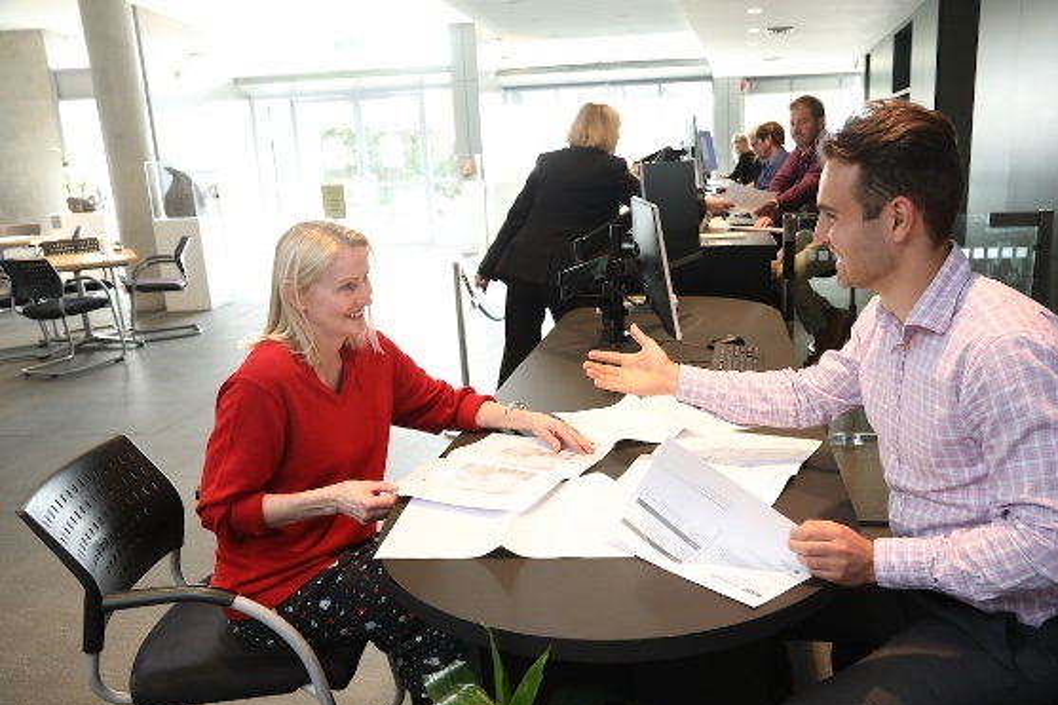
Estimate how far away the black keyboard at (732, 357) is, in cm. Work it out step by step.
Edge pixels: (711, 356), (760, 358)
Physical size ≈ 14.3 cm
Size in pixels = √((760 − 711)² + (358 − 356)²) = 49 px
Focal length ≈ 870 px
Depth = focal length × physical size / size in pixels = 870 × 14.3 / 49 = 253.9 cm
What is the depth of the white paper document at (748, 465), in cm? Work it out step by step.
Edge pixels: (676, 440), (820, 440)
Physical size ≈ 28.7 cm
Size in pixels = 820 − 676 = 144 px
Depth = focal length × physical size / size in pixels = 870 × 28.7 / 144 = 173.4 cm
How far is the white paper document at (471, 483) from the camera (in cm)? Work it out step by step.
Edge pixels: (407, 476), (546, 495)
Physical size ≈ 25.8 cm
Size in pixels = √((546 − 407)² + (495 − 476)²) = 140 px
Depth = focal length × physical size / size in pixels = 870 × 25.8 / 140 = 160.3 cm
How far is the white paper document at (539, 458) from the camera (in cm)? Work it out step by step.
Edge pixels: (455, 449), (595, 463)
Physical size ≈ 28.7 cm
Size in pixels = √((595 − 455)² + (463 − 449)²) = 141 px
Depth = focal length × physical size / size in pixels = 870 × 28.7 / 141 = 177.1 cm
